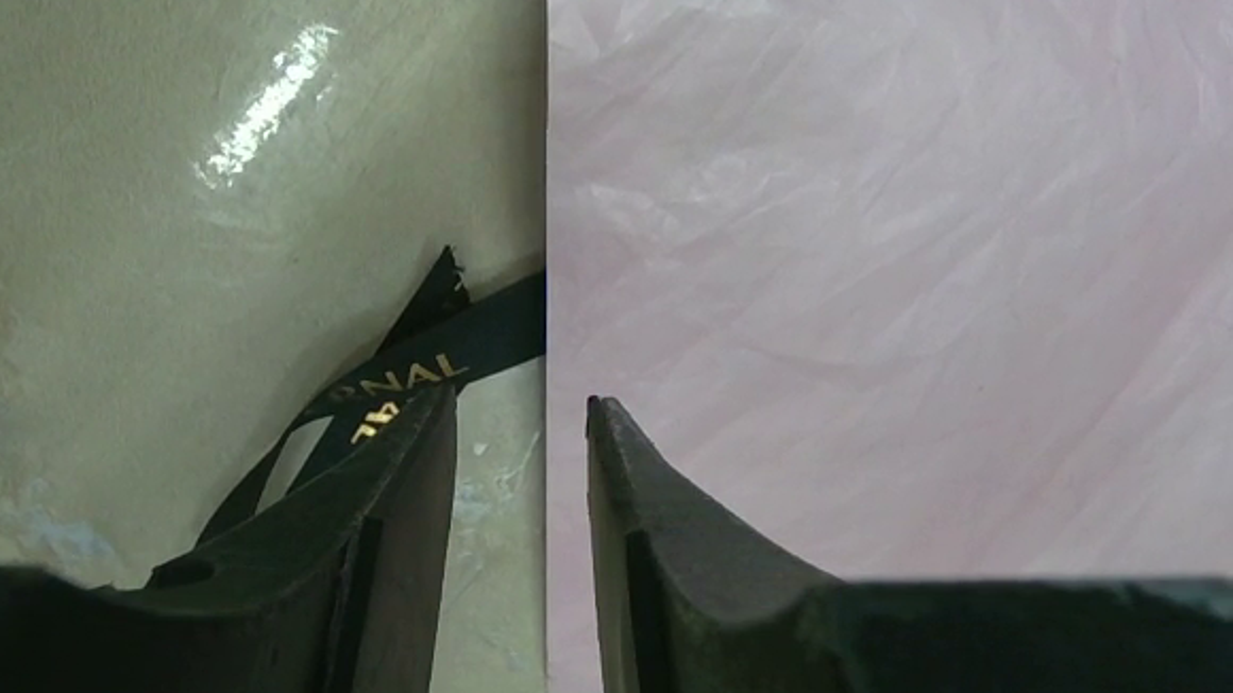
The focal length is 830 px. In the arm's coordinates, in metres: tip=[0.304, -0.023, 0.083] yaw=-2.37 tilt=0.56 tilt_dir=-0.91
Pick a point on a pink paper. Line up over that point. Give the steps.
Pink paper: pixel (889, 20)
Spot straight below the gripper: (513, 299)
Error right in the image ≈ 0.087 m
Error up in the image ≈ 0.068 m
Image right, in the arm's axes = (cos(yaw), sin(yaw)) = (cos(-2.37), sin(-2.37)) = (-0.717, -0.697)
Image up, in the arm's axes = (-sin(yaw), cos(yaw)) = (0.697, -0.717)
Move = error right × image right + error up × image up = 0.087 × (-0.717, -0.697) + 0.068 × (0.697, -0.717) = (-0.015, -0.109) m
New position = tip + move = (0.304, -0.023) + (-0.015, -0.109) = (0.289, -0.132) m
Length of the move = √((-0.015)² + (-0.109)²) = 0.110 m
Already lined up (within 0.02 m)? 0.110 ≥ 0.02, so no
